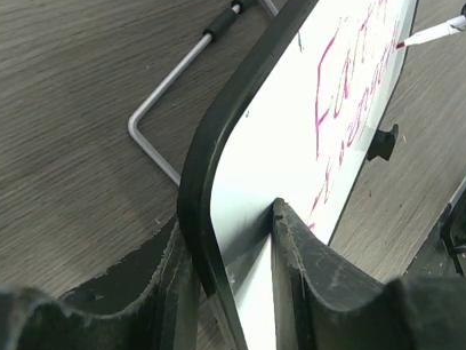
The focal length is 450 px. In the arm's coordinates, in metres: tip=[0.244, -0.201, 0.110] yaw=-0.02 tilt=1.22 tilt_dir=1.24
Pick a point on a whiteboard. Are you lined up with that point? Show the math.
Whiteboard: pixel (287, 130)
Going straight down, the gripper lands at: (108, 228)
Error right in the picture ~ 0.000 m
Error up in the picture ~ 0.022 m
Picture right, in the arm's axes = (cos(yaw), sin(yaw)) = (cos(-0.02), sin(-0.02)) = (1.000, -0.020)
Picture up, in the arm's axes = (-sin(yaw), cos(yaw)) = (0.020, 1.000)
Move = error right * picture right + error up * picture up = 0.000 * (1.000, -0.020) + 0.022 * (0.020, 1.000) = (0.000, 0.022) m
Goal = tip + move = (0.244, -0.201) + (0.000, 0.022) = (0.244, -0.179) m
Distance to move = sqrt(0.000**2 + 0.022**2) = 0.022 m
Lined up (within 0.02 m)? 0.022 >= 0.02, so no
